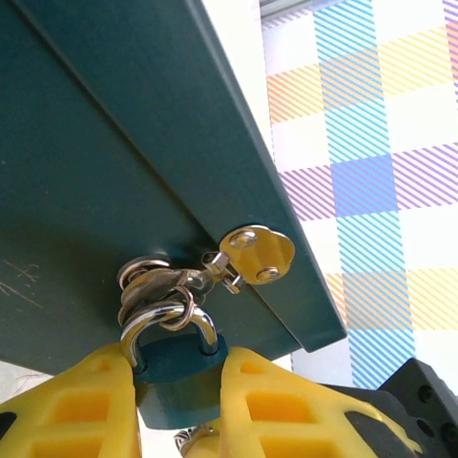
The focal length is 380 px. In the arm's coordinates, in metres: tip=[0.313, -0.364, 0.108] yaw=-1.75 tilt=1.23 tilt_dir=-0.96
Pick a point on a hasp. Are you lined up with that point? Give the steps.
Hasp: at (258, 253)
Where the gripper would land if lowered vertically: (41, 367)
Gap right in the picture ≈ -0.017 m (as if seen from straight overhead; perspective puts the point's pixel right of the landing spot)
Gap up in the picture ≈ 0.023 m
Picture right, in the arm's axes = (cos(yaw), sin(yaw)) = (cos(-1.75), sin(-1.75)) = (-0.178, -0.984)
Picture up, in the arm's axes = (-sin(yaw), cos(yaw)) = (0.984, -0.178)
Move = gap right × picture right + gap up × picture up = -0.017 × (-0.178, -0.984) + 0.023 × (0.984, -0.178) = (0.026, 0.013) m
New position = tip + move = (0.313, -0.364) + (0.026, 0.013) = (0.339, -0.351) m
Length of the move = √(0.026² + 0.013²) = 0.029 m
Lined up (within 0.02 m)? 0.029 ≥ 0.02, so no
